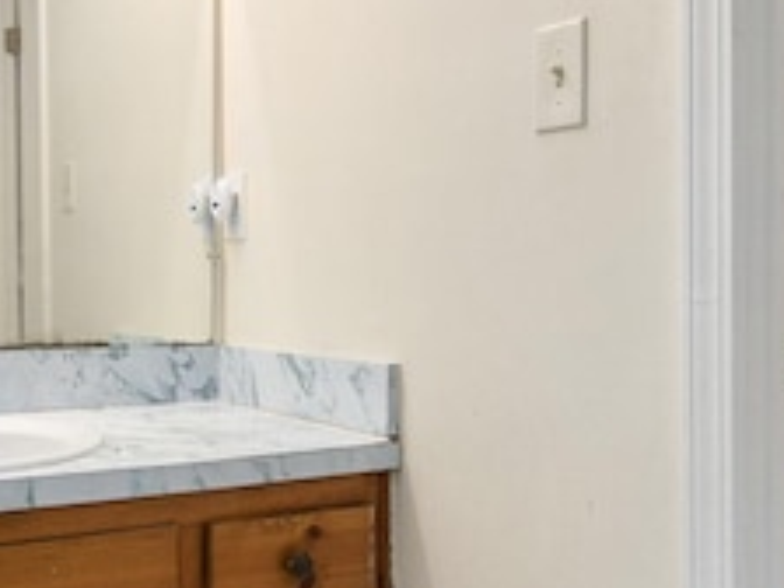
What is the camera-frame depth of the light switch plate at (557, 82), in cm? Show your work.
Edge pixels: (560, 21), (560, 132)
Actual size parallel to the image plane ≈ 13.3 cm
Size in pixels = 132 - 21 = 111 px
Focal length ≈ 1010 px
Depth = focal length × actual size / size in pixels = 1010 × 13.3 / 111 = 121.0 cm
